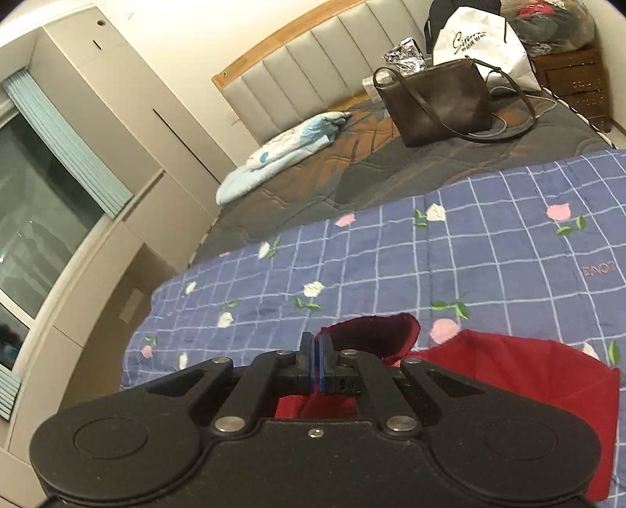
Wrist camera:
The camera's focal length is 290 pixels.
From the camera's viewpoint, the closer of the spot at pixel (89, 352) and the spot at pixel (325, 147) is the spot at pixel (325, 147).
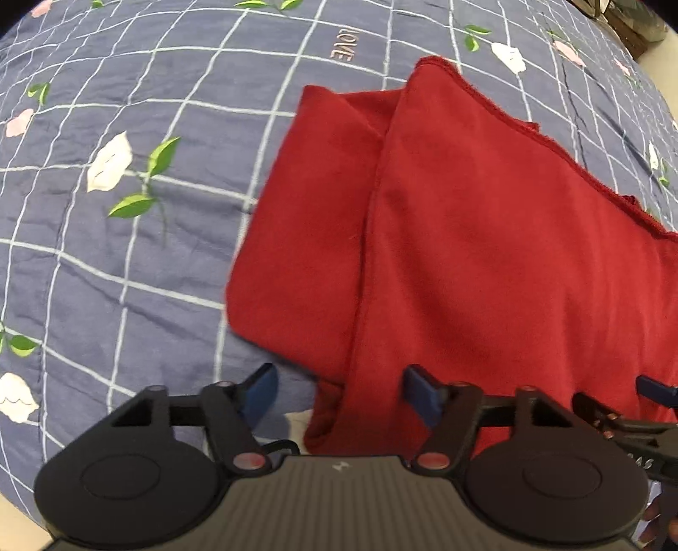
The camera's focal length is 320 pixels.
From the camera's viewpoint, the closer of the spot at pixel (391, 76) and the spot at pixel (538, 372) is the spot at pixel (538, 372).
